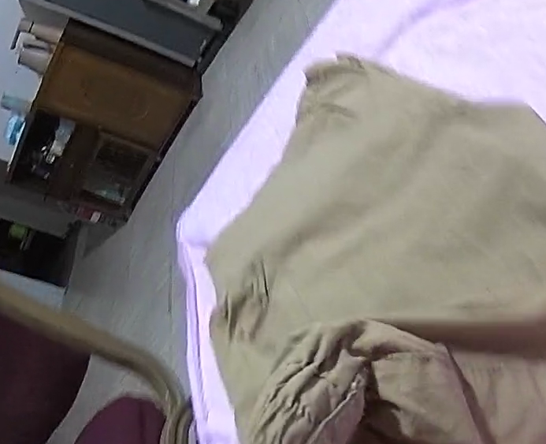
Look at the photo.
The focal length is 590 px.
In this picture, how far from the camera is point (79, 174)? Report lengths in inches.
It's 101.4 inches away.
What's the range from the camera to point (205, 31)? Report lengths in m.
I'd estimate 2.352 metres.
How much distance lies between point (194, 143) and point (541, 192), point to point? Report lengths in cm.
Best guess: 203.4 centimetres.
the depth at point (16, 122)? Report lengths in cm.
I'd estimate 263.1 centimetres.
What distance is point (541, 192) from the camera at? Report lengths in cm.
The depth is 24.1 centimetres.
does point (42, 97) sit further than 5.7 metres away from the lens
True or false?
False.
